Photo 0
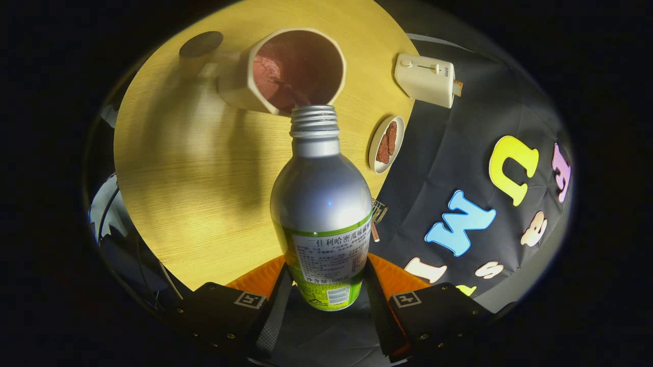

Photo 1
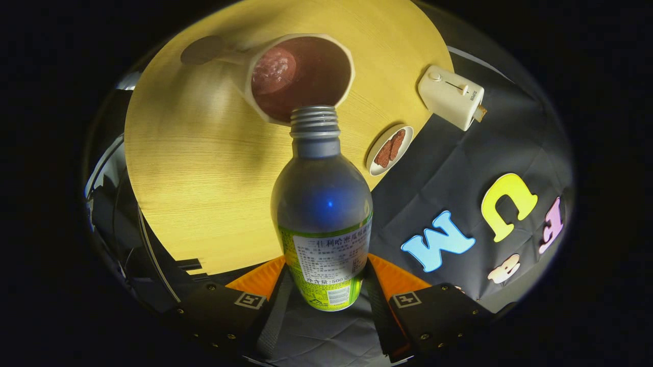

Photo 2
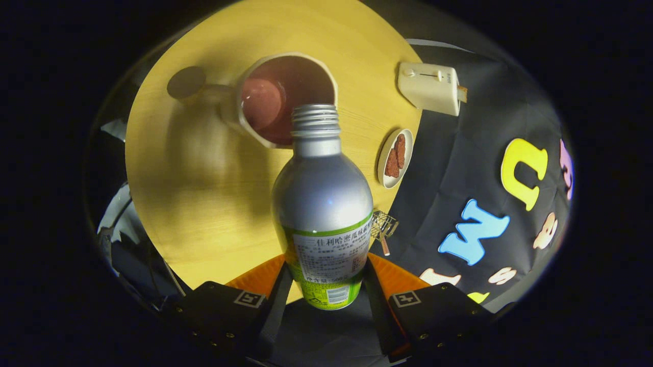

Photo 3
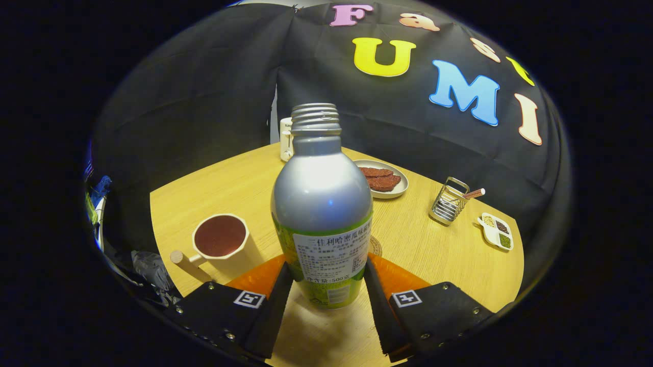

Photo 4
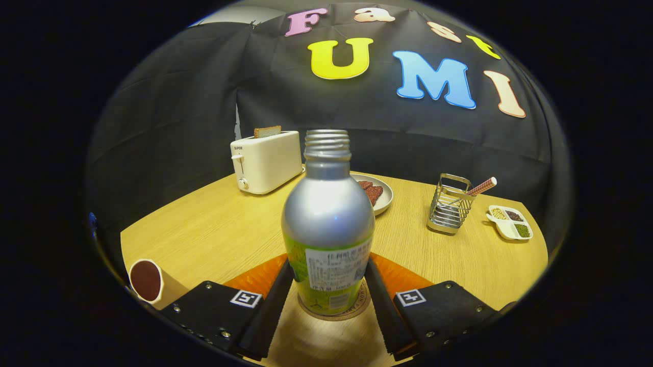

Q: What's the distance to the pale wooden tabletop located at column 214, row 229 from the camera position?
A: 28.5cm.
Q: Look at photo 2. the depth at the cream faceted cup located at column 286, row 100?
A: 17.5cm.
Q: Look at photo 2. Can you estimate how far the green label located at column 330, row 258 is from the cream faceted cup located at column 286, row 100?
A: 20.3cm.
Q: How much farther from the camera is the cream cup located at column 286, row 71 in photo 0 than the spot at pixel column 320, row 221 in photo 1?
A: 6.9cm.
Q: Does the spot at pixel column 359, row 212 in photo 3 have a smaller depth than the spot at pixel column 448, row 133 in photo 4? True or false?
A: True.
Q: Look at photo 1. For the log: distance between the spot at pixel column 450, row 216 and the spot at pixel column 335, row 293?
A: 78.2cm.
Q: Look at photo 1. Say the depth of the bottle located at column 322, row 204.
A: 7.8cm.
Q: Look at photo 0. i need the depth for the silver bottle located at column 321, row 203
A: 7.8cm.
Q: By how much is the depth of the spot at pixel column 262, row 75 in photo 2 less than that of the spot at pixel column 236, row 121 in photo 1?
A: 4.1cm.
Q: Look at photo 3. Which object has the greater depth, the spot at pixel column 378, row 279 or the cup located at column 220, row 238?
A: The cup located at column 220, row 238.
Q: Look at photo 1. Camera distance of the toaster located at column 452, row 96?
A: 26.2cm.
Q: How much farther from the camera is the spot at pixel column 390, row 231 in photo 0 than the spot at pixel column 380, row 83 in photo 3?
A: 22.3cm.
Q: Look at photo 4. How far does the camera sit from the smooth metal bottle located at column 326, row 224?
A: 8.0cm.
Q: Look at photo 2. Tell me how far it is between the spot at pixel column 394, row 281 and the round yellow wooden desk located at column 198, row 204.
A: 23.7cm.
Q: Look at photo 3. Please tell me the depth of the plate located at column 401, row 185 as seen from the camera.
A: 45.4cm.
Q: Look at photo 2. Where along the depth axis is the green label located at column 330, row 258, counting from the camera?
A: 8.8cm.
